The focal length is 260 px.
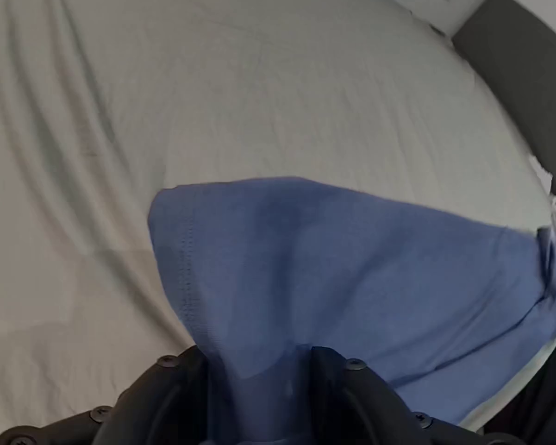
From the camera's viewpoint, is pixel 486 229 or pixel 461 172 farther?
pixel 461 172

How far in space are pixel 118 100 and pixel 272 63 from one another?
149 millimetres

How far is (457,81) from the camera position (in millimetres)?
541

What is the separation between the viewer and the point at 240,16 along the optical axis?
0.860ft

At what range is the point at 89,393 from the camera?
83 millimetres

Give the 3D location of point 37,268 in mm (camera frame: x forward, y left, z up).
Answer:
(94, 120, -22)

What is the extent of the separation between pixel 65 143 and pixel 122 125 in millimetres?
39

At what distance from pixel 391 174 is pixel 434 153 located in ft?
0.36

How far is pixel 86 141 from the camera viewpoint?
0.423ft

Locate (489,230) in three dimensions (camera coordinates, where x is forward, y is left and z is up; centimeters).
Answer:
(25.2, -25.5, -0.7)

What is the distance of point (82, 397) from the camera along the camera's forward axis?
8.1 centimetres

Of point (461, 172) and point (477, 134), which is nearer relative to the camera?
point (461, 172)

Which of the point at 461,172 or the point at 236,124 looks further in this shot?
the point at 461,172

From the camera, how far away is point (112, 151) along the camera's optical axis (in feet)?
0.44

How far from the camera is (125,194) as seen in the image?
0.13 metres

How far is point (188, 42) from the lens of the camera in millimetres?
203

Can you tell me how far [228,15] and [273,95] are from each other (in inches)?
6.36

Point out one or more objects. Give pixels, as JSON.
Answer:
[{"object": "shirt", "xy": [351, 286]}]
